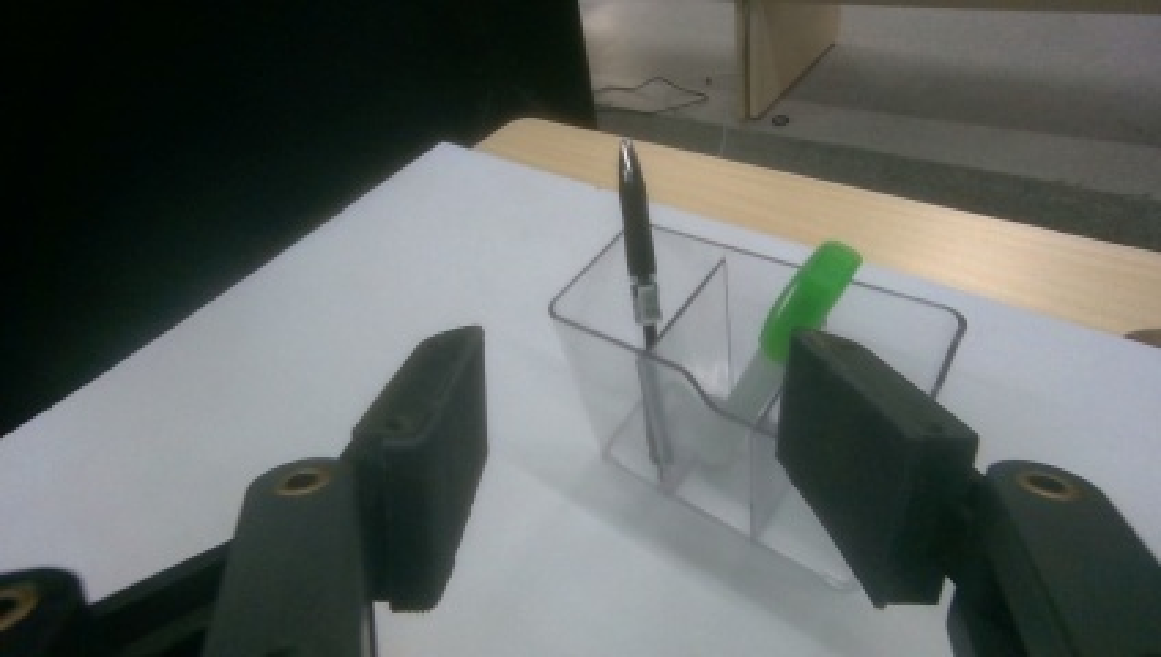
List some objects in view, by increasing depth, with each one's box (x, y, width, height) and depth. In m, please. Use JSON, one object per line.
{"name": "clear plastic organizer", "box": [550, 227, 417, 362], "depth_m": 0.219}
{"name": "black pen", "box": [619, 140, 52, 345], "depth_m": 0.237}

